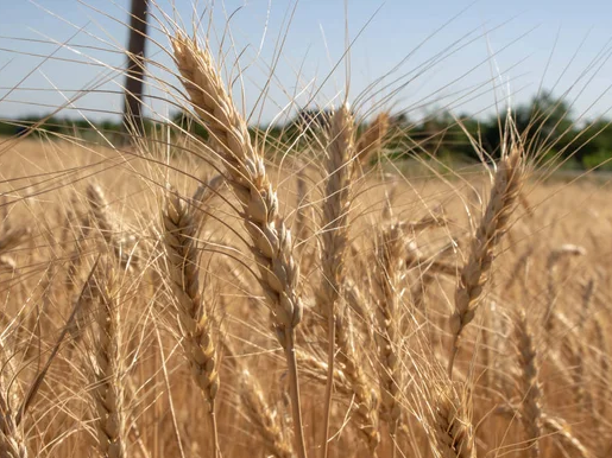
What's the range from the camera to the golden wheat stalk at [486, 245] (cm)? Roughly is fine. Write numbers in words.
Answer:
forty centimetres
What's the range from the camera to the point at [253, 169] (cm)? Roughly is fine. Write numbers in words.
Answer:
thirty-three centimetres
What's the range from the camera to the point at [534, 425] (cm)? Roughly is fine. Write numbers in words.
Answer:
forty-seven centimetres
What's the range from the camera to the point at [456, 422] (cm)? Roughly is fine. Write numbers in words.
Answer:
thirty-five centimetres
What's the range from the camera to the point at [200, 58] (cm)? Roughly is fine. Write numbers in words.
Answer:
thirty-three centimetres
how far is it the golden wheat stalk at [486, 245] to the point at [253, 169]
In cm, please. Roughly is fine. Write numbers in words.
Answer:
twelve centimetres
